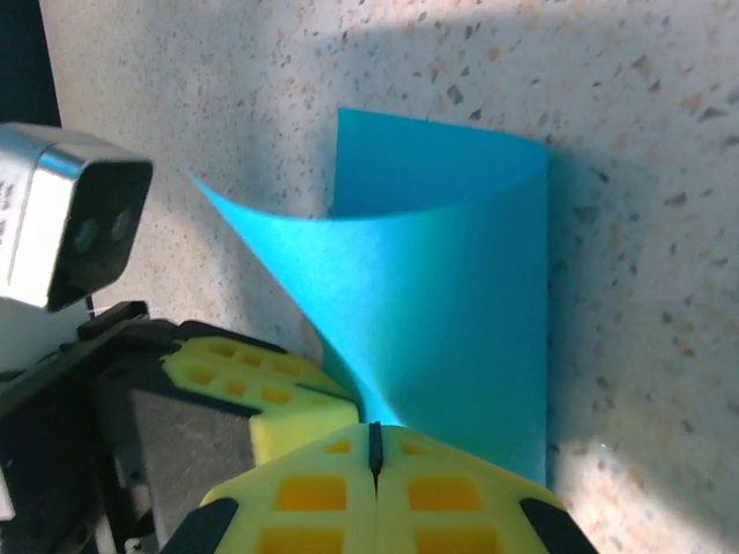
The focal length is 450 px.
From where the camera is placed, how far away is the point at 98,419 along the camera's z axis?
12.8 cm

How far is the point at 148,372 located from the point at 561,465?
11.2 centimetres

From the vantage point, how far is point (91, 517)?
135 mm

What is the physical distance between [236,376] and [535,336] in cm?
9.3

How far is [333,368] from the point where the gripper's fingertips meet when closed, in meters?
0.07

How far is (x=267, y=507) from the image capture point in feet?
0.20

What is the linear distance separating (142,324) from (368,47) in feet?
0.38

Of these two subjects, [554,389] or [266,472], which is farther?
[554,389]

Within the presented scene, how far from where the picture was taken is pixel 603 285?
0.275 feet

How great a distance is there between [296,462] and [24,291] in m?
0.09

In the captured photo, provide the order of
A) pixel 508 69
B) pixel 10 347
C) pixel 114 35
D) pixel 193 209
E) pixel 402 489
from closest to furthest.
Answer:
pixel 402 489, pixel 508 69, pixel 10 347, pixel 193 209, pixel 114 35

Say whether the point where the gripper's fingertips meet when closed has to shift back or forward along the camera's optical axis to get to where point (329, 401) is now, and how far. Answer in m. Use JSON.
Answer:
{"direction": "forward", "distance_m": 0.051}

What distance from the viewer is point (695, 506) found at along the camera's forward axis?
78mm

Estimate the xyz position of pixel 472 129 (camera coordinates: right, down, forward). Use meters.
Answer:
(0.022, -0.033, 0.098)

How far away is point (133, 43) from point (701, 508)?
337 mm

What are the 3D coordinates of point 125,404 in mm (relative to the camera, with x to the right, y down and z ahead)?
(-67, 34, 123)

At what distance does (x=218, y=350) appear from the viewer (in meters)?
0.16

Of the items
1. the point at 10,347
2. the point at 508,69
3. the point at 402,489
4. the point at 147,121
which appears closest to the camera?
the point at 402,489

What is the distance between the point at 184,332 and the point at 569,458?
0.415ft

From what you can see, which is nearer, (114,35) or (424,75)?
(424,75)

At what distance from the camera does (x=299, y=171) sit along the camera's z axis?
156 millimetres

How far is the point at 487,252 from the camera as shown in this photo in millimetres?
77

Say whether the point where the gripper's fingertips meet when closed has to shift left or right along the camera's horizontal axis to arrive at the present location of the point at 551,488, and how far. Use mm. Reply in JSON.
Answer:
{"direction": "right", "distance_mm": 39}

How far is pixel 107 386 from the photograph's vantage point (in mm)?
124

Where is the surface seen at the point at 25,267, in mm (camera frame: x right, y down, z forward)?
(-87, -4, 112)

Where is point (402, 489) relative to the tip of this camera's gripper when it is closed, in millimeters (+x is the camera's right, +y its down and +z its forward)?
(3, -4, -28)
